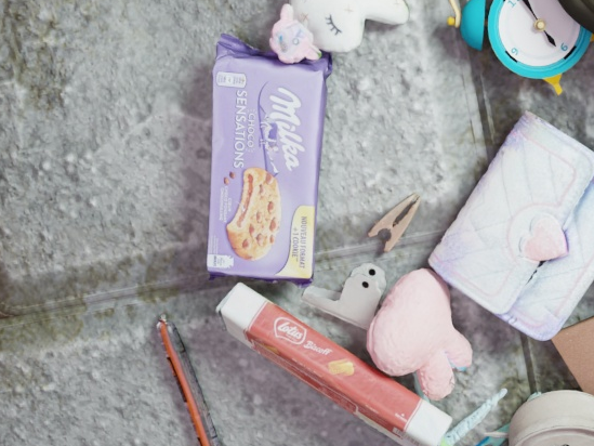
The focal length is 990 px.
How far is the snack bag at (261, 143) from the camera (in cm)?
85.0
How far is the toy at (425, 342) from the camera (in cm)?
85.9
